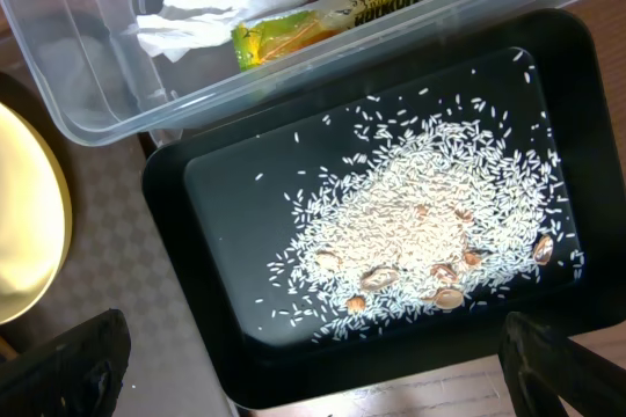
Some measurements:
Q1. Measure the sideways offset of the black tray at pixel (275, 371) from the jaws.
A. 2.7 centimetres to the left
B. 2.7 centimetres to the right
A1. A

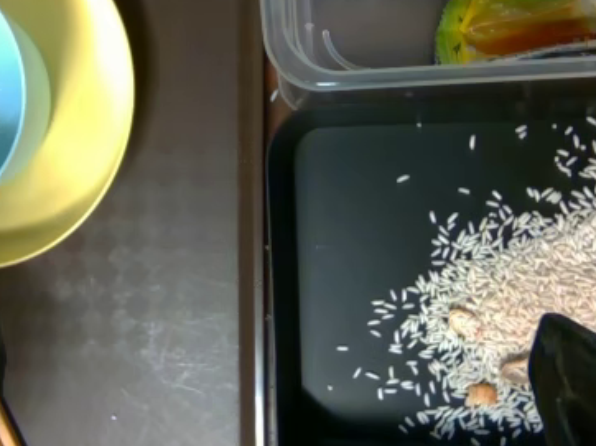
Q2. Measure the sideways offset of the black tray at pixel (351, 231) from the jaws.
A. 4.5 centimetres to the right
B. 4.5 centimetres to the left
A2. A

